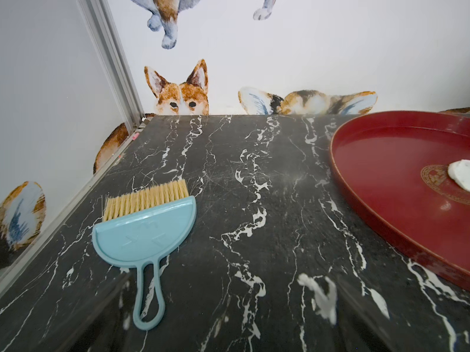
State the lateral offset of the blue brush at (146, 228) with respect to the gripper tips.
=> From here, 9.3 cm to the left.
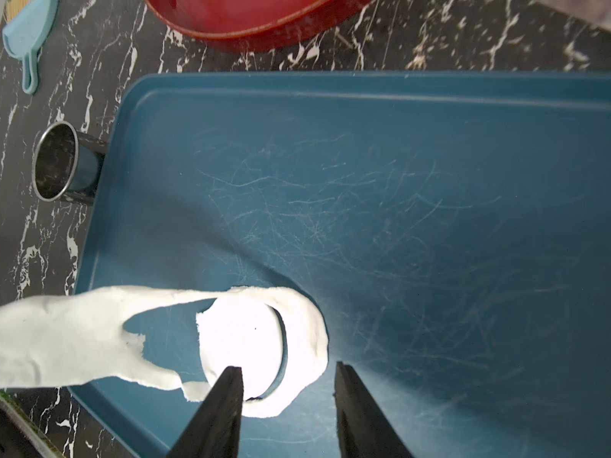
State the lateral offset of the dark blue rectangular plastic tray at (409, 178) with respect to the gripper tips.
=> From here, 6.5 cm to the right.
